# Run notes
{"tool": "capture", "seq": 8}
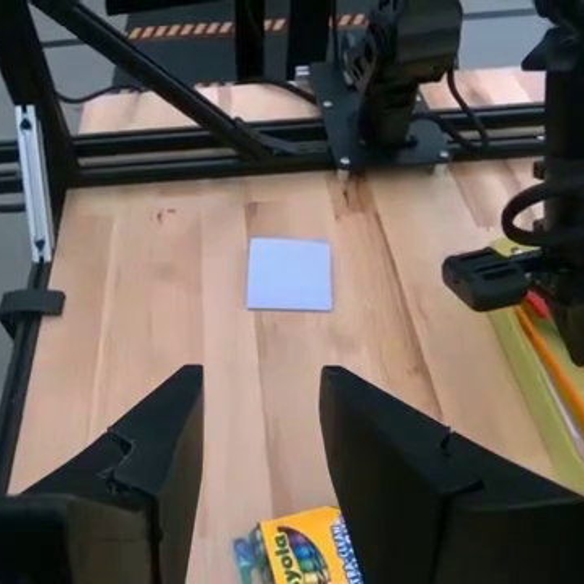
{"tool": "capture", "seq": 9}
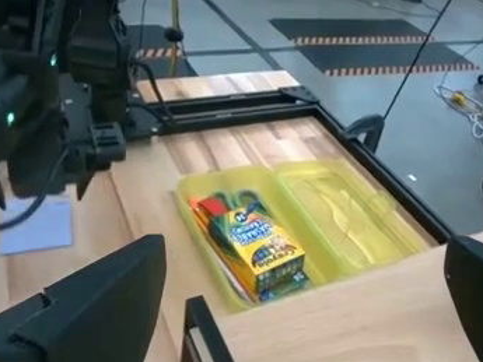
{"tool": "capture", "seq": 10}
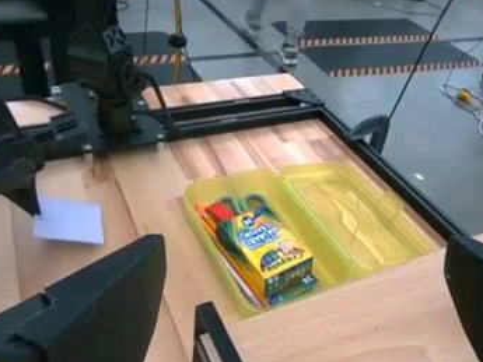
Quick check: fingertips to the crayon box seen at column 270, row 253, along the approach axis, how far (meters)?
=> 0.361
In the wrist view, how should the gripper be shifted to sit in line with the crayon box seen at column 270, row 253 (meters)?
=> left 0.008; down 0.213
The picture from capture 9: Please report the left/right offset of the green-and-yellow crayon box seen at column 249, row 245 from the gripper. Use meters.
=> left 0.032
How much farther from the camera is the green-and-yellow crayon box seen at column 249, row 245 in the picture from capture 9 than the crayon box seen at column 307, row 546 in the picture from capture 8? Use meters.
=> 0.183
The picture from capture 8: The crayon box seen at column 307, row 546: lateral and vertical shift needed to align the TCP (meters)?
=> right 0.047; down 0.215
